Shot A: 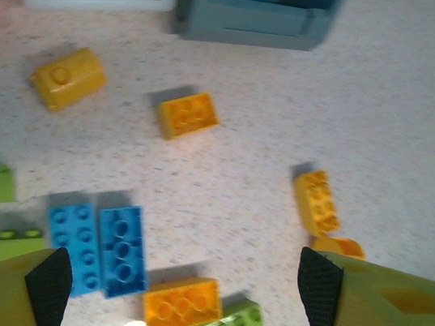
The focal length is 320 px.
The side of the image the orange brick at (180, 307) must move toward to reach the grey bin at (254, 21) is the right.
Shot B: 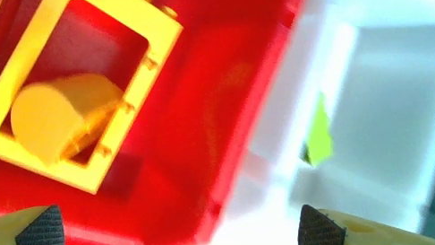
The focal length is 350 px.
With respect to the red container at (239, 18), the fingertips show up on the left side of the frame.
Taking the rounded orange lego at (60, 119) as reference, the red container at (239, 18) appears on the right side in the photo.
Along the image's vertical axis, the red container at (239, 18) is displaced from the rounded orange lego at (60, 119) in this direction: up.
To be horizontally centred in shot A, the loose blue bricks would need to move right.
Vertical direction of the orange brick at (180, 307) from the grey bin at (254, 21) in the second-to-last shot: down
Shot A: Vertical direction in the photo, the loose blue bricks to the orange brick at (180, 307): down.
